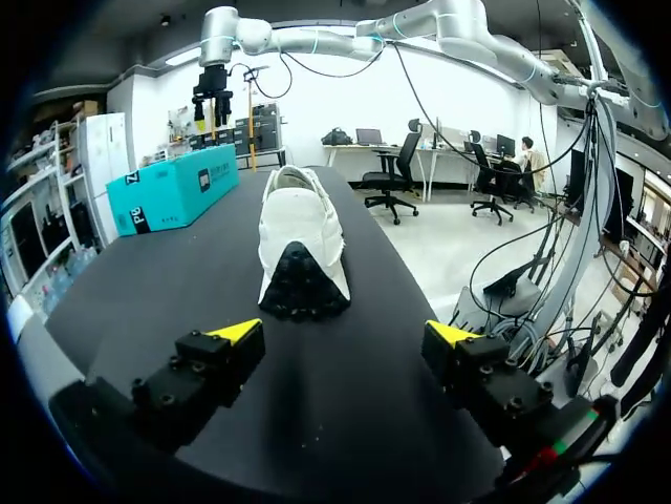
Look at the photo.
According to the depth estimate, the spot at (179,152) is 2.60 m from the camera.
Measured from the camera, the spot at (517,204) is 2.79 m away.
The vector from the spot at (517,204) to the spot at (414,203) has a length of 1.96 m.
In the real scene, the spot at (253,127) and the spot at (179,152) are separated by 1.49 m, point to point.
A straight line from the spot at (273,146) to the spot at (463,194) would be 3.14 m long.
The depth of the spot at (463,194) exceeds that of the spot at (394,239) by 1.37 m.
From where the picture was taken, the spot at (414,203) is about 2.89 m away.
